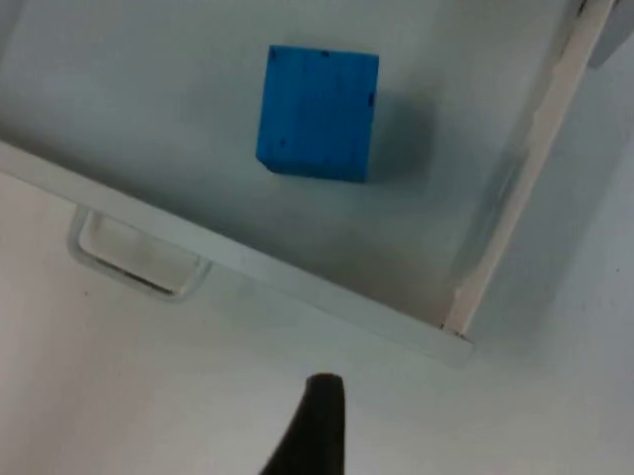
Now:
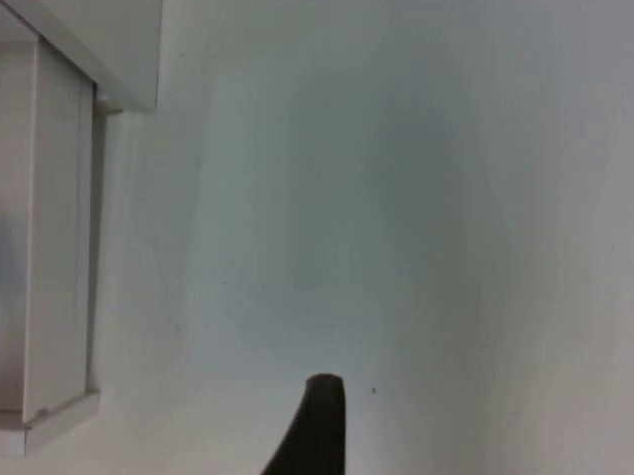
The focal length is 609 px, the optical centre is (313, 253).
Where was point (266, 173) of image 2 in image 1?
out of view
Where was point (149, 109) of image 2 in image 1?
[600, 63]
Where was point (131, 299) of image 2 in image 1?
[514, 248]
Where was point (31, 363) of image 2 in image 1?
[482, 277]
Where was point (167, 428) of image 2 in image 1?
[512, 393]
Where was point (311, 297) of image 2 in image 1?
out of view
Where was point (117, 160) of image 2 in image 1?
[544, 102]
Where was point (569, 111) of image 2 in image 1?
out of view
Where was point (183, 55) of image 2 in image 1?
out of view
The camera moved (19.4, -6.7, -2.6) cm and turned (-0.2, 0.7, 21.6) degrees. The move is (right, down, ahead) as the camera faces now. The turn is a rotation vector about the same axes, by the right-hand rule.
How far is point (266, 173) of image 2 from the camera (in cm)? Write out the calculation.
Same point in image 1: out of view, so can't triangulate
Depth ≈ 34.8 cm
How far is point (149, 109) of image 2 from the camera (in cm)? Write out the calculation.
Same point in image 1: (600, 63)
Lens distortion: small
Without the rotation = (600, 63) rotated by (0.2, -0.7, -21.6) degrees = (502, -29)
Shift in x = 502 − 149 = 353 px
Pixels from centre = 502 − 313 = 189 px
Depth = (focal length × move right − pixels from centre × move ahead) / shift = (609 × 19.4 − 189 × (-2.6)) / 353 = (11814.6 − (-491.4)) / 353 = 12306 / 353 = 34.9 cm
